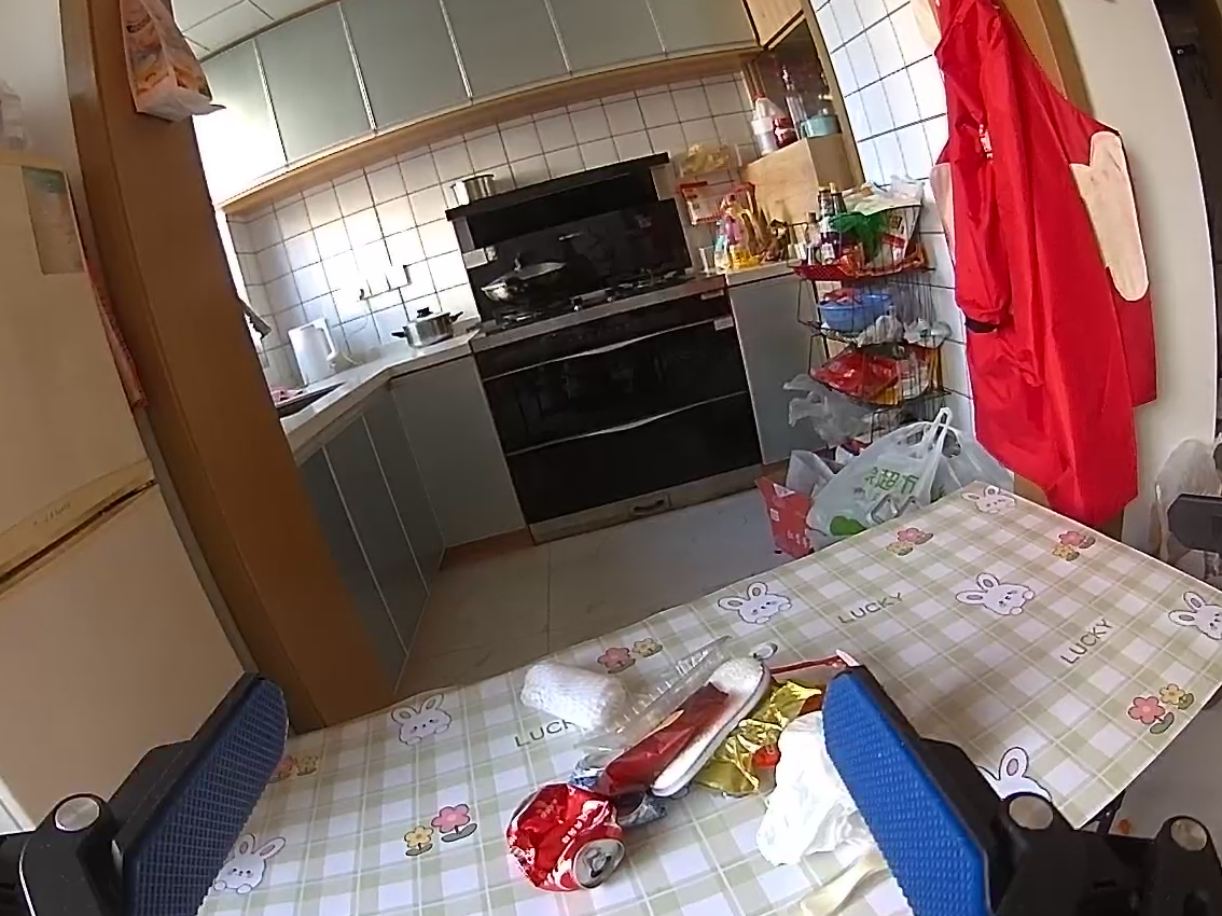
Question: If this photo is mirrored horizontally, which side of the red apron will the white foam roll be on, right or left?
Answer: right

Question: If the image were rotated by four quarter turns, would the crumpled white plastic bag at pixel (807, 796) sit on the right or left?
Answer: right

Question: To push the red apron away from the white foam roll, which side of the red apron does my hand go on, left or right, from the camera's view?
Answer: left

